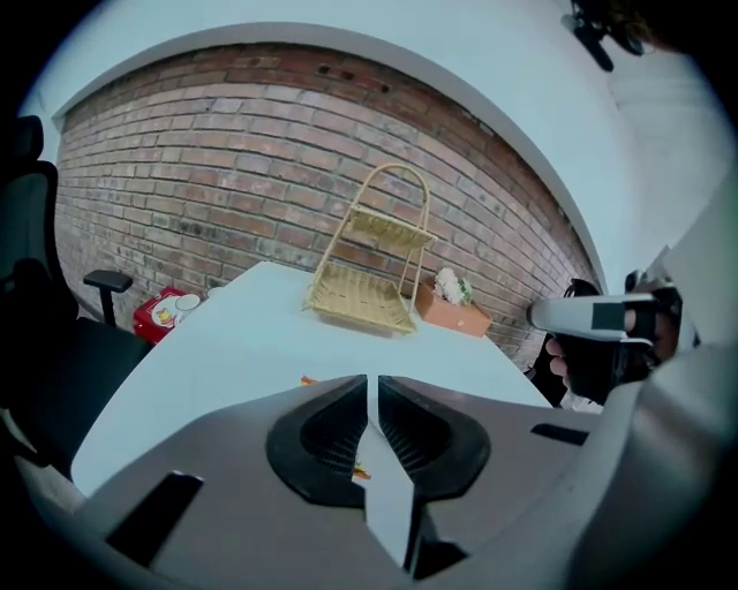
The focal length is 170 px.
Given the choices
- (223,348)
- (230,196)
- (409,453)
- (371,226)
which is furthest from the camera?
(230,196)

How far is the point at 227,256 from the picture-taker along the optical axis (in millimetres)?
466

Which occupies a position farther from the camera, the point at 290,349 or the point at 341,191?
the point at 341,191

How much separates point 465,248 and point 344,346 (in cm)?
55.5

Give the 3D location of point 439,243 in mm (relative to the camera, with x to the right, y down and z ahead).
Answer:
(233, -171, 566)

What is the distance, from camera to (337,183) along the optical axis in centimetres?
44.4

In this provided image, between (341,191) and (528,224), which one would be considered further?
(528,224)

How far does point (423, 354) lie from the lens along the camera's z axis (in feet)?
1.157

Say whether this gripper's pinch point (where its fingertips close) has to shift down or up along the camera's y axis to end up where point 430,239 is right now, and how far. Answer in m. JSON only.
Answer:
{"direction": "up", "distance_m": 0.148}

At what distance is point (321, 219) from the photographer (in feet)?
1.571

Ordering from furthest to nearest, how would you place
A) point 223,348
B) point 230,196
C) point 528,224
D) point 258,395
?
point 528,224, point 230,196, point 223,348, point 258,395

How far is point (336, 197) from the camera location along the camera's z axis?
1.509 feet

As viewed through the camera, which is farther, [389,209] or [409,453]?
[389,209]

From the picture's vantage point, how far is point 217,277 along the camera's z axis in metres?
0.484

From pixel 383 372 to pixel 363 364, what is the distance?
0.035 m

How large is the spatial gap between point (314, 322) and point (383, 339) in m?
0.145

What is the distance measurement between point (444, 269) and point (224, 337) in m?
0.598

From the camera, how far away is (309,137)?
37.5cm

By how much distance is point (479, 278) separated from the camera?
2.142 feet

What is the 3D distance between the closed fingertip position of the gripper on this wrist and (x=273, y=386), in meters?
0.158

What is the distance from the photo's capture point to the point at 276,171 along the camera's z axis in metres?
0.398

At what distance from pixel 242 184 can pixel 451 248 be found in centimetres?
70.7

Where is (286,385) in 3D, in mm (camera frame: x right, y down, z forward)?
(-106, 115, 189)

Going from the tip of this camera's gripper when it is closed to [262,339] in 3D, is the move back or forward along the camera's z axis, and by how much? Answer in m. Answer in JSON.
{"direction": "forward", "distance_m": 0.127}

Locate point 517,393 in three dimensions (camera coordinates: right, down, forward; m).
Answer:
(0.346, 0.241, 0.310)

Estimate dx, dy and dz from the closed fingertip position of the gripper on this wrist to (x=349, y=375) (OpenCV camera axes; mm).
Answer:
(-41, 68, 132)

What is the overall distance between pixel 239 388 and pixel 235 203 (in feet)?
1.718
